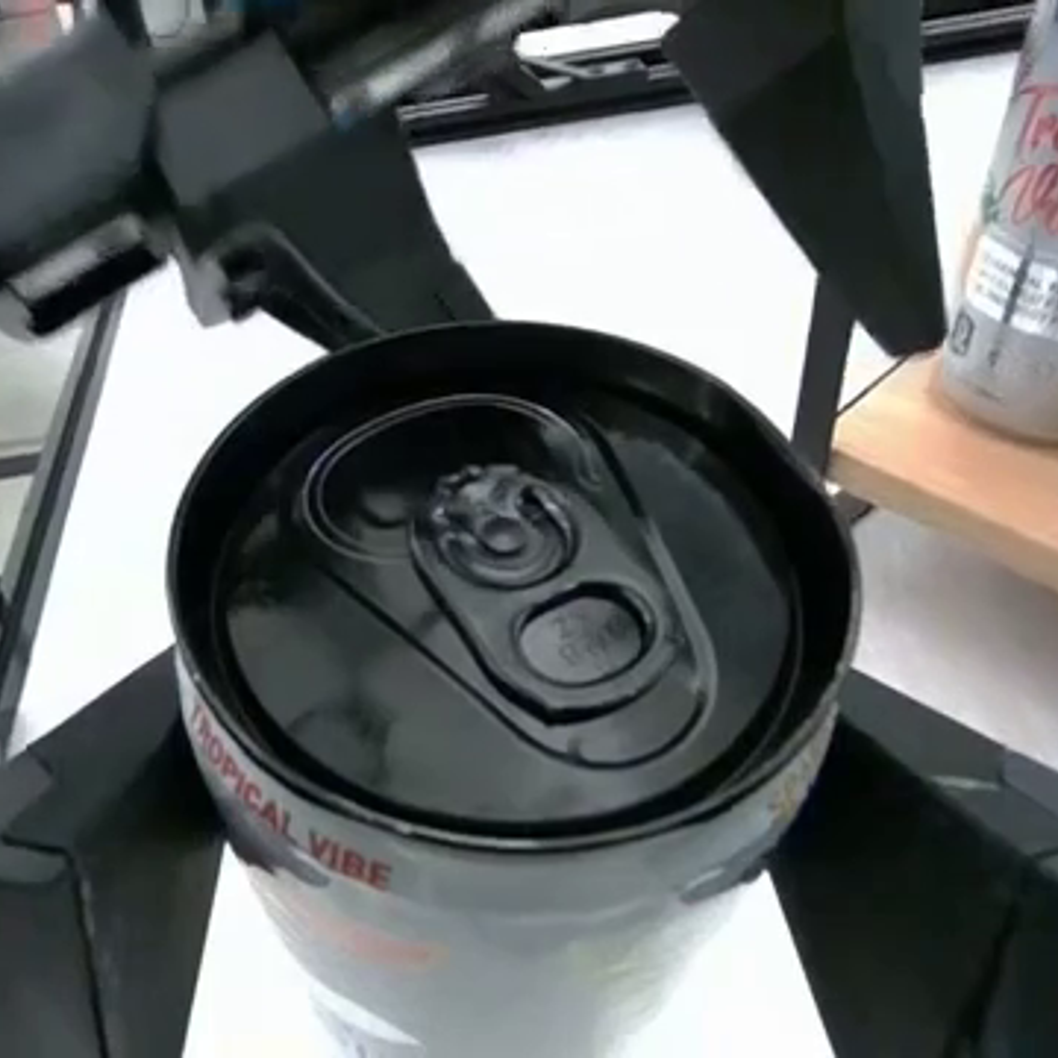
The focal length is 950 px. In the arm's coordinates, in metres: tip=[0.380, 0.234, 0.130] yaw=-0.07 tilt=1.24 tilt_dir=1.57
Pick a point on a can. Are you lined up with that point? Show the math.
Can: at (515, 583)
Going straight down, the gripper lands at: (492, 684)
Gap right in the picture ≈ 0.005 m
Gap up in the picture ≈ -0.016 m (measured parallel to the ground, though from here the point appears above the landing spot)
Picture right, in the arm's axes = (cos(yaw), sin(yaw)) = (cos(-0.07), sin(-0.07)) = (0.998, -0.070)
Picture up, in the arm's axes = (-sin(yaw), cos(yaw)) = (0.070, 0.998)
Move = gap right × picture right + gap up × picture up = 0.005 × (0.998, -0.070) + (-0.016) × (0.070, 0.998) = (0.004, -0.016) m
Target = tip + move = (0.380, 0.234) + (0.004, -0.016) = (0.384, 0.218) m
Distance to move = √(0.004² + (-0.016)²) = 0.016 m
Lined up (within 0.02 m)? 0.016 < 0.02, so yes
